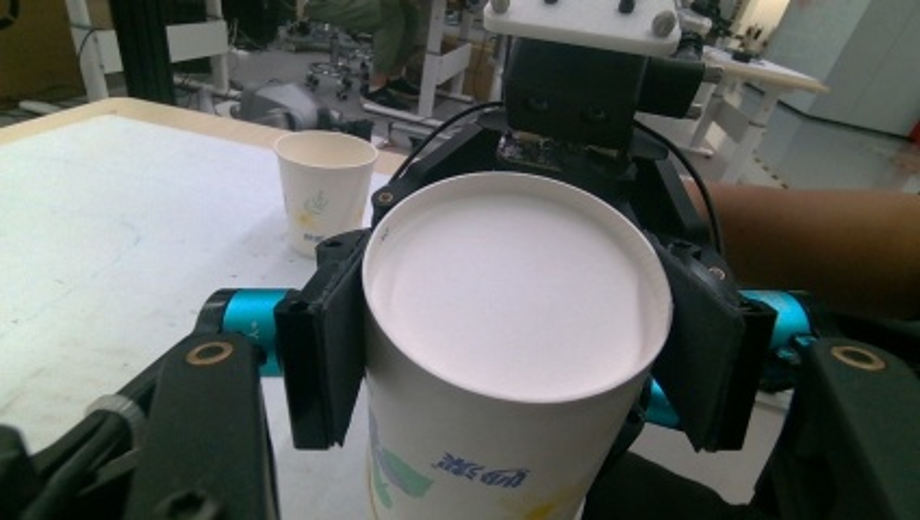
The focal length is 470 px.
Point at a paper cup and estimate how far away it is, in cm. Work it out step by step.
Pixel: (315, 172)
Edge pixels: (284, 198), (368, 184)
Span in the image = √((368 - 284)² + (198 - 184)²) = 85 px
True span ≈ 6.0 cm
Distance from the camera = focal length · true span / span in the image = 470 · 6.0 / 85 = 33.2 cm
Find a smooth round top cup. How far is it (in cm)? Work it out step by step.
Pixel: (519, 293)
Edge pixels: (365, 288), (667, 288)
Span in the image = 667 - 365 = 302 px
True span ≈ 5.6 cm
Distance from the camera = focal length · true span / span in the image = 470 · 5.6 / 302 = 8.7 cm
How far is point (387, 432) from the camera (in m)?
0.089
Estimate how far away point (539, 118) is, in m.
0.156
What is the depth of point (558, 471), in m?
0.081
